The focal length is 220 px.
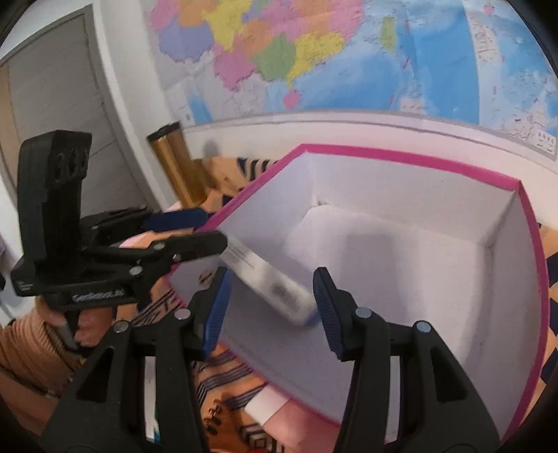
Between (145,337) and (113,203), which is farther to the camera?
(113,203)

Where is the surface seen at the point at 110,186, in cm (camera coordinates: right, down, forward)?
(-98.2, -21.3, 103.6)

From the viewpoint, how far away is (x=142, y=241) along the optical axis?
0.402 metres

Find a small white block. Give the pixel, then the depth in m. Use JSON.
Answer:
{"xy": [269, 404], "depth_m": 0.121}

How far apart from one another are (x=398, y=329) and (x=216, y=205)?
0.413 metres

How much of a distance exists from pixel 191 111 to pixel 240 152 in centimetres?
20.6

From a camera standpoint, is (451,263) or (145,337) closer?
(145,337)

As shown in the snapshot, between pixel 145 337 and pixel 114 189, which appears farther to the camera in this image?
pixel 114 189

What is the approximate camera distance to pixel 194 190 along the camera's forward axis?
45.0 cm

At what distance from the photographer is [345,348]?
63 mm

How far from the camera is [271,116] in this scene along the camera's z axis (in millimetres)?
341

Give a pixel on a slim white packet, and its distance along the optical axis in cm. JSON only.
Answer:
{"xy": [269, 282], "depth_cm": 17.5}

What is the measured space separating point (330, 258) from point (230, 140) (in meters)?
0.350

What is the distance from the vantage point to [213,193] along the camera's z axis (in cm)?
49.0

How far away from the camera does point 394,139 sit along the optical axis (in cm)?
22.5

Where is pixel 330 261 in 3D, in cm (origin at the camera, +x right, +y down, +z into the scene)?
(7.2, 4.9, 25.4)

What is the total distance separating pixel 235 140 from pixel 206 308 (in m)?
0.432

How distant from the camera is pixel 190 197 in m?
0.449

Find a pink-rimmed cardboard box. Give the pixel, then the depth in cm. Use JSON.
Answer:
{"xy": [401, 157], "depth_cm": 19.5}

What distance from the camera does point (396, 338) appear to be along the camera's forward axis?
0.062 m
